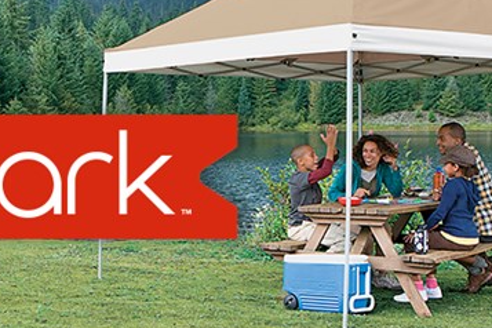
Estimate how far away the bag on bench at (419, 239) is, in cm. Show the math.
Endpoints: (420, 225), (422, 254)
Real size ~ 21.6 cm
Apparent size = sqrt((422 - 420)**2 + (254 - 225)**2) = 29 px
Focal length ~ 1030 px
Distance = focal length * real size / apparent size = 1030 * 21.6 / 29 = 767.2 cm
